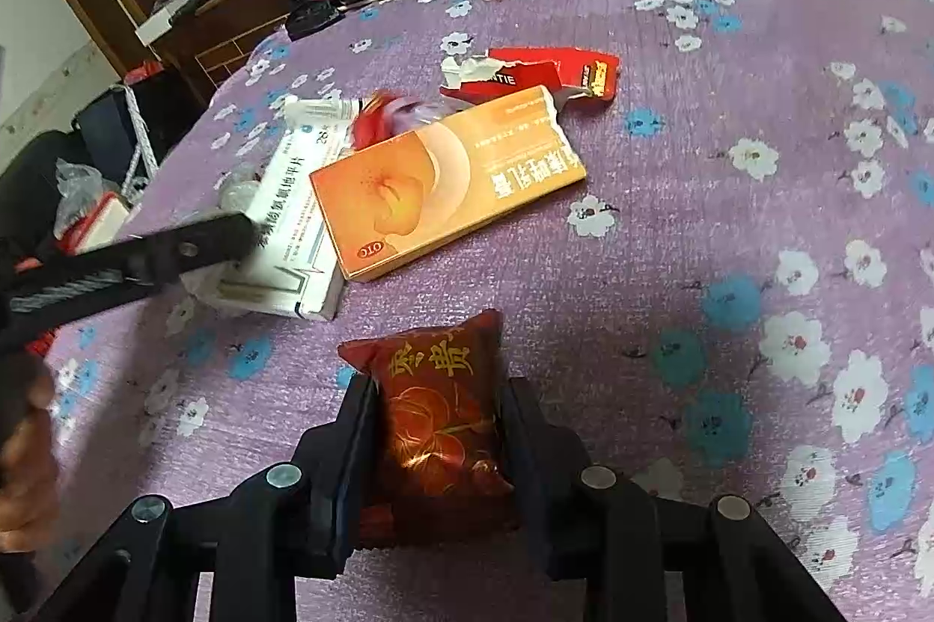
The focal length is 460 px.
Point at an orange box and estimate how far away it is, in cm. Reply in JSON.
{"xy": [425, 188], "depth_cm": 16.8}
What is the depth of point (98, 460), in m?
0.183
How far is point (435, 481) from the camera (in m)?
0.097
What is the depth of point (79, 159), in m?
0.961
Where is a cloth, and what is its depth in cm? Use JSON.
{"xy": [782, 298], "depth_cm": 11.7}
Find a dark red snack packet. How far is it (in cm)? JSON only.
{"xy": [441, 484], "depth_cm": 9.7}
